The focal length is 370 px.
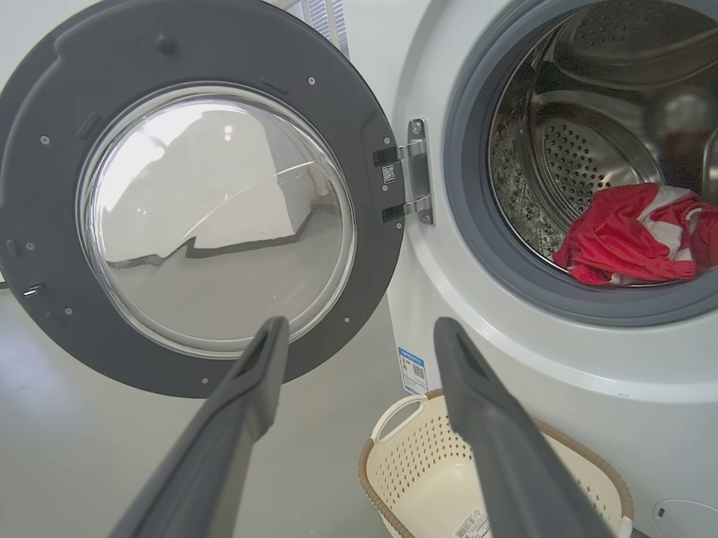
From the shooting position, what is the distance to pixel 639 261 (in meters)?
0.388

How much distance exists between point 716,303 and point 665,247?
0.391 feet

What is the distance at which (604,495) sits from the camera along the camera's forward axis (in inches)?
15.80

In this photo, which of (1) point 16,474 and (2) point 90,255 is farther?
(1) point 16,474

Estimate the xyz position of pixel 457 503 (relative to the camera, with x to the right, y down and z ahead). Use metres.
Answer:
(0.138, 0.332, 0.518)

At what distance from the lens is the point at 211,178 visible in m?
0.357

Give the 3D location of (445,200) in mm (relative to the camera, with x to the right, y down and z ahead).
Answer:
(107, -85, 462)

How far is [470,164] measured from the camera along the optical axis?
1.442 ft

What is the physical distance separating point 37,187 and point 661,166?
77.8 centimetres

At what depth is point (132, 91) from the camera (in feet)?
1.037

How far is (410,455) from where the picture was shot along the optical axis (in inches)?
20.88

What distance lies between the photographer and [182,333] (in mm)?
399

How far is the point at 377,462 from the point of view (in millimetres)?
485

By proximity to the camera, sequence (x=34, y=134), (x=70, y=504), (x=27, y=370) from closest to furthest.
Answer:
1. (x=34, y=134)
2. (x=70, y=504)
3. (x=27, y=370)

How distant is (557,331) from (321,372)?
1.748ft

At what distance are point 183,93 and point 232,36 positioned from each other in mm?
69

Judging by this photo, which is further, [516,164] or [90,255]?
[516,164]

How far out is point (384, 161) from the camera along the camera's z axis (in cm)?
43.4

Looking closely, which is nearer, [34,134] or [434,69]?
[34,134]

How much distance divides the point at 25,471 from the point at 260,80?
88.5cm

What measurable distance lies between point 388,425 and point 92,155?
1.552 ft

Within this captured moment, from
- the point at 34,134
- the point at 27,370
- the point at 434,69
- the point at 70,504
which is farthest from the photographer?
the point at 27,370

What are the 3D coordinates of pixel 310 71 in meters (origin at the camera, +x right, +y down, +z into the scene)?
(-0.050, -0.199, 0.366)
